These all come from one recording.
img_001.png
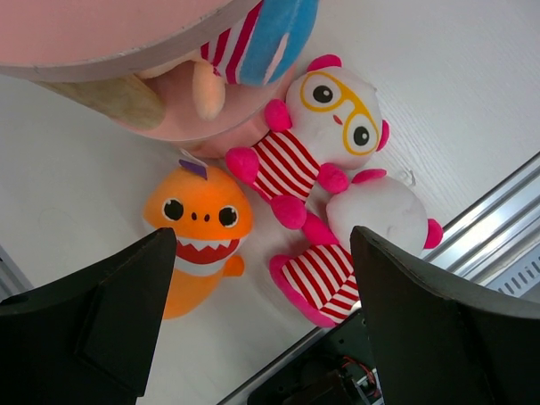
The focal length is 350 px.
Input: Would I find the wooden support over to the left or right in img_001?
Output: Left.
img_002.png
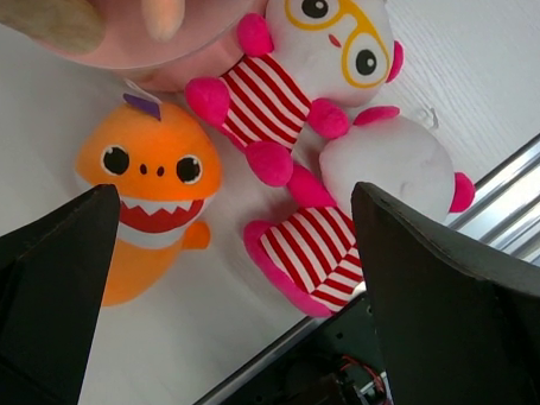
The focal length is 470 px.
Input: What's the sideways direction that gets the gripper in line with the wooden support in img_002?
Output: Left.
